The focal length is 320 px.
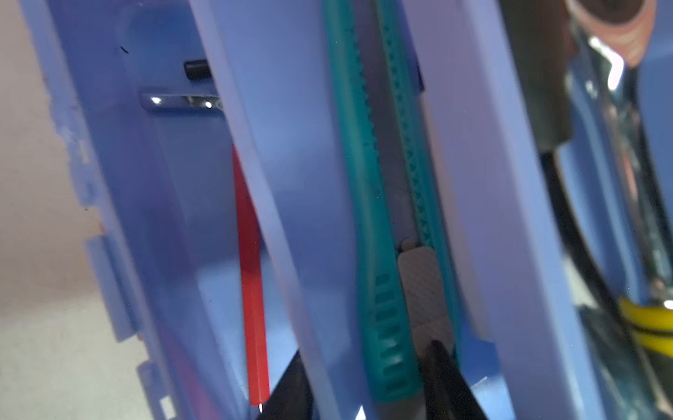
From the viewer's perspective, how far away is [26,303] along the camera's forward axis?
0.528ft

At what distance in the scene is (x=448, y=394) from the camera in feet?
0.243

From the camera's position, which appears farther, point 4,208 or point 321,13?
point 4,208

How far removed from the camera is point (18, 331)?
0.160m

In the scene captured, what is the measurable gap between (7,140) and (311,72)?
15.8cm

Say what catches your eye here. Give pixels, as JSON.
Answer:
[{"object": "red strip", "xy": [249, 273]}, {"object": "teal utility knife", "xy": [381, 200]}]

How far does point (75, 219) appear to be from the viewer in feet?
0.540

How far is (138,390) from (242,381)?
0.048 metres

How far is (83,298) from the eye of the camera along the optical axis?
16.6cm

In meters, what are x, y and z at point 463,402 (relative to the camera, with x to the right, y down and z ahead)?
(0.029, 0.040, 0.071)

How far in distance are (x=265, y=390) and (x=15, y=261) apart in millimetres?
128

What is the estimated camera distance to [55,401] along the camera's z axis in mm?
164

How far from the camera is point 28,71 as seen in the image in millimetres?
159

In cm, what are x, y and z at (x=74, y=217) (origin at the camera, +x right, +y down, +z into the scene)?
(-12.4, 0.2, 16.4)

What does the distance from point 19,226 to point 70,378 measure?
69 millimetres

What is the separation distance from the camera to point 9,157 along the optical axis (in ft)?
0.520
